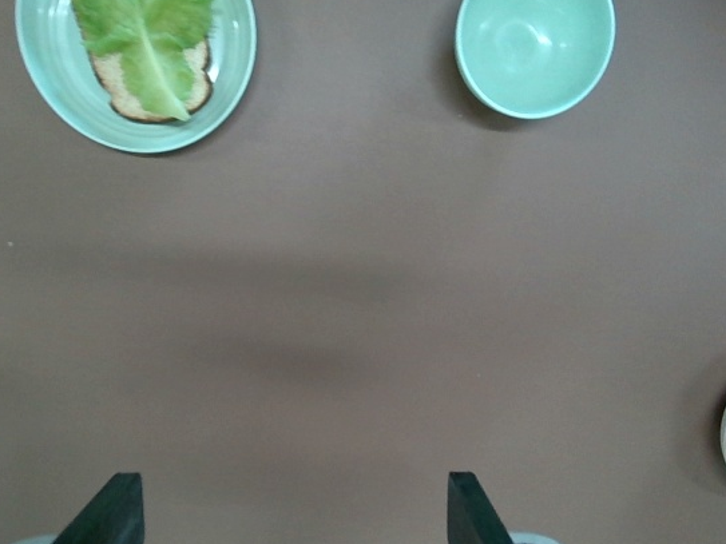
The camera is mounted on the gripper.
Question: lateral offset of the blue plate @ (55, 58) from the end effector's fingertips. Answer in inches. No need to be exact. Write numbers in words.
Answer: Nine inches left.

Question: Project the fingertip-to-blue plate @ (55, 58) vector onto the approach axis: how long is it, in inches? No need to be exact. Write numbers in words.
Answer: Twelve inches.

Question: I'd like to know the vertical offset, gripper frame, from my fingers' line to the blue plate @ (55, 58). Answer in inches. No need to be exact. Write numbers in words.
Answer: Nine inches up.

